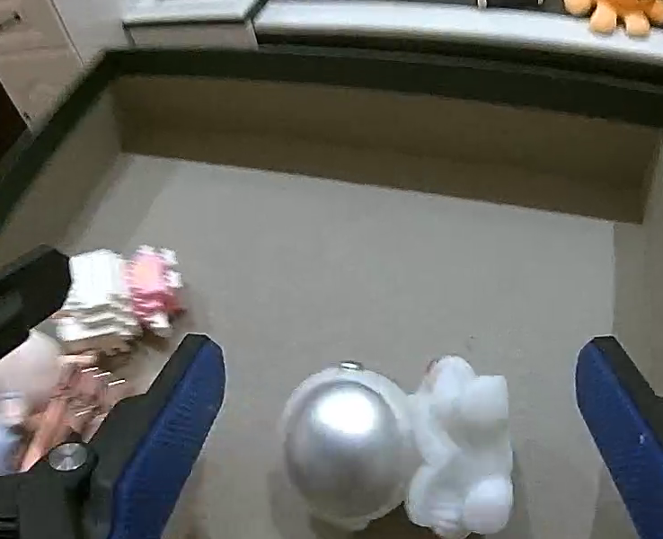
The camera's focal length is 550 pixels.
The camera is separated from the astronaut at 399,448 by 13 cm.
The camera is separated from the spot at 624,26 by 76 cm.
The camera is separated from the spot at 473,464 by 13 cm.
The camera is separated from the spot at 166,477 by 9 cm.
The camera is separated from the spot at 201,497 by 18 cm.
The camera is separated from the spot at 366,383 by 14 cm.
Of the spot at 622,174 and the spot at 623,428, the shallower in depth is the spot at 623,428.
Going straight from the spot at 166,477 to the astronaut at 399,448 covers 6 cm.
